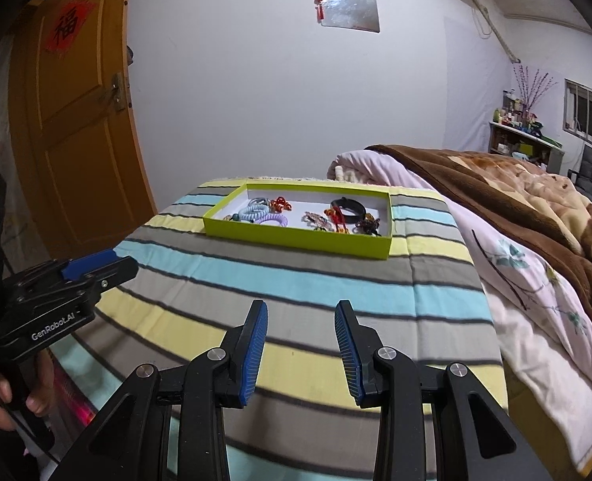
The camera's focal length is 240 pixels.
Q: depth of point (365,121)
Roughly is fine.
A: 1389 mm
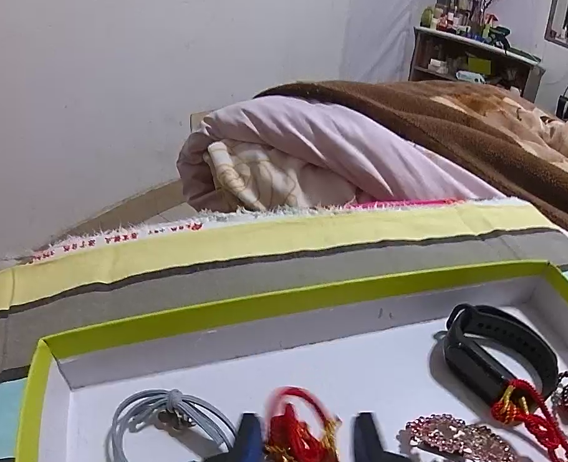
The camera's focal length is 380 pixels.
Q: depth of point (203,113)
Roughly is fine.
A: 1282 mm
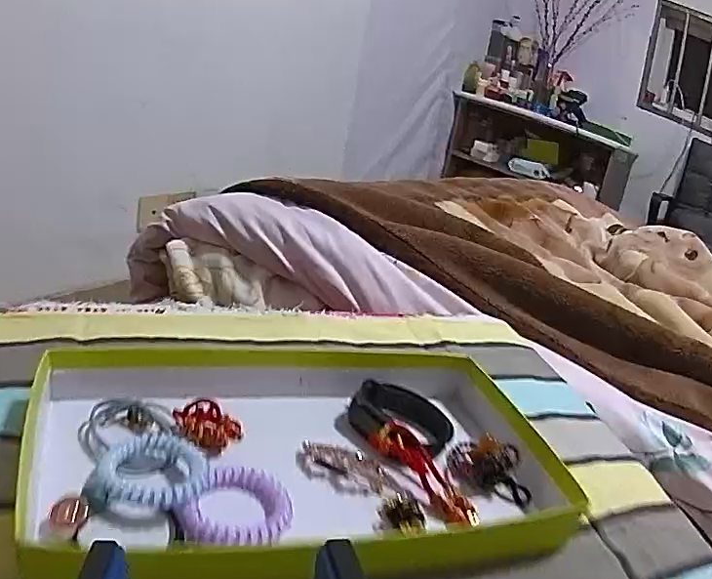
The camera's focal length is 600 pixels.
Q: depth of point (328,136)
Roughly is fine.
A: 1936 mm
